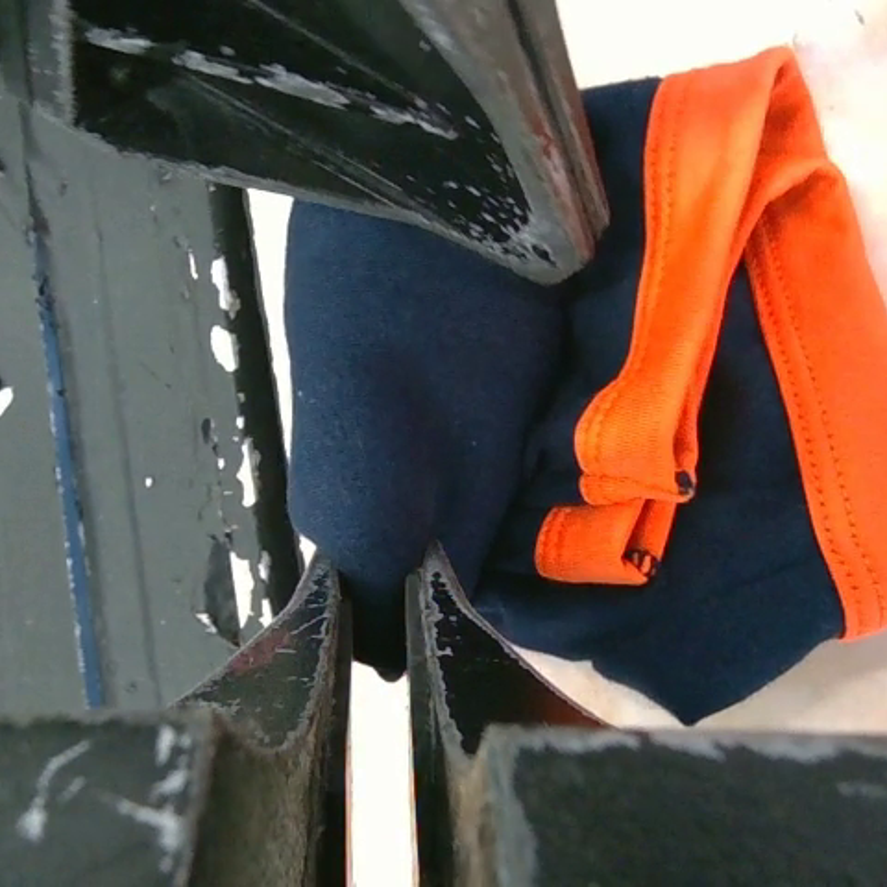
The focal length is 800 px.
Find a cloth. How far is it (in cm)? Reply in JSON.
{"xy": [653, 433], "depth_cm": 12.0}
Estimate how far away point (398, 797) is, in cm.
18.2
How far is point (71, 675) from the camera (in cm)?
22.1
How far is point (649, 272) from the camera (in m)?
0.13
